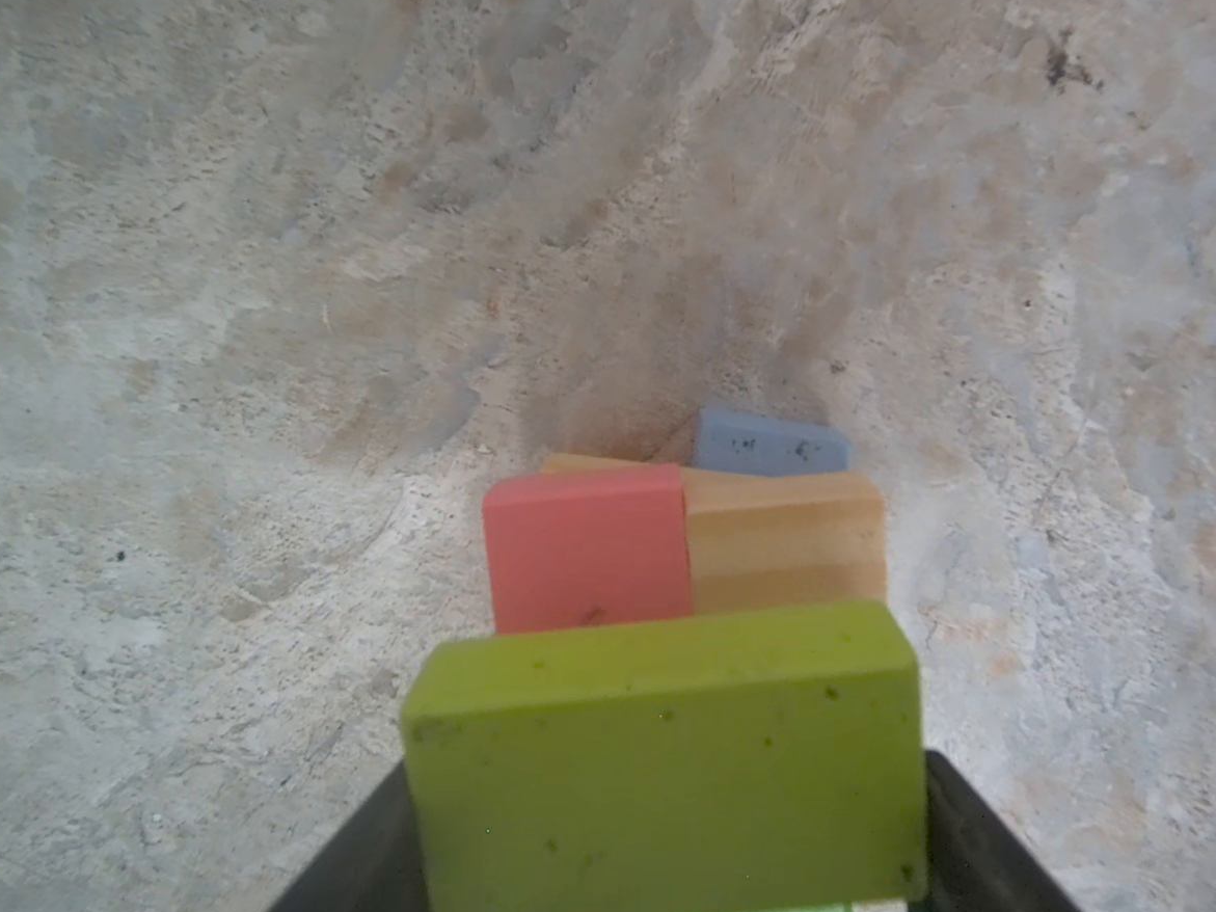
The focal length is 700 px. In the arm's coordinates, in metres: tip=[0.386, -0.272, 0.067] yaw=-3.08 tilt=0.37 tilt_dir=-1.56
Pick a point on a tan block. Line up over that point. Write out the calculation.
Tan block: at (782, 547)
Going straight down, the gripper lands at: (662, 789)
Gap right in the image ≈ 0.018 m
Gap up in the image ≈ 0.026 m
Image right, in the arm's axes = (cos(yaw), sin(yaw)) = (cos(-3.08), sin(-3.08)) = (-0.998, -0.062)
Image up, in the arm's axes = (-sin(yaw), cos(yaw)) = (0.062, -0.998)
Move = gap right × image right + gap up × image up = 0.018 × (-0.998, -0.062) + 0.026 × (0.062, -0.998) = (-0.016, -0.027) m
New position = tip + move = (0.386, -0.272) + (-0.016, -0.027) = (0.370, -0.299) m
Distance to move = √((-0.016)² + (-0.027)²) = 0.031 m
Lined up to begin with (within 0.02 m)? 0.031 ≥ 0.02, so no
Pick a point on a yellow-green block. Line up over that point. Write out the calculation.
Yellow-green block: at (660, 714)
Going straight down, the gripper lands at: (662, 789)
Gap right in the image ≈ -0.001 m
Gap up in the image ≈ 0.018 m
Image right, in the arm's axes = (cos(yaw), sin(yaw)) = (cos(-3.08), sin(-3.08)) = (-0.998, -0.062)
Image up, in the arm's axes = (-sin(yaw), cos(yaw)) = (0.062, -0.998)
Move = gap right × image right + gap up × image up = -0.001 × (-0.998, -0.062) + 0.018 × (0.062, -0.998) = (0.002, -0.018) m
New position = tip + move = (0.386, -0.272) + (0.002, -0.018) = (0.388, -0.290) m
Distance to move = √(0.002² + (-0.018)²) = 0.018 m
Lined up to begin with (within 0.02 m)? 0.018 < 0.02, so yes
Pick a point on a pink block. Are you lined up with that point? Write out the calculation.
Pink block: at (583, 553)
Going straight down, the gripper lands at: (662, 789)
Gap right in the image ≈ -0.012 m
Gap up in the image ≈ 0.026 m
Image right, in the arm's axes = (cos(yaw), sin(yaw)) = (cos(-3.08), sin(-3.08)) = (-0.998, -0.062)
Image up, in the arm's axes = (-sin(yaw), cos(yaw)) = (0.062, -0.998)
Move = gap right × image right + gap up × image up = -0.012 × (-0.998, -0.062) + 0.026 × (0.062, -0.998) = (0.014, -0.025) m
New position = tip + move = (0.386, -0.272) + (0.014, -0.025) = (0.400, -0.297) m
Distance to move = √(0.014² + (-0.025)²) = 0.029 m
Lined up (within 0.02 m)? 0.029 ≥ 0.02, so no
